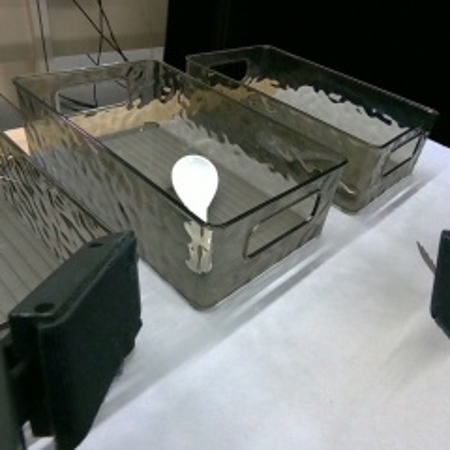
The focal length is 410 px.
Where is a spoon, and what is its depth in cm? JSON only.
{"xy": [195, 177], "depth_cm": 37.3}
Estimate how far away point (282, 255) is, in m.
0.326
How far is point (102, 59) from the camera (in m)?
1.682
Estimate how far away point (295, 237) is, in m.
0.324
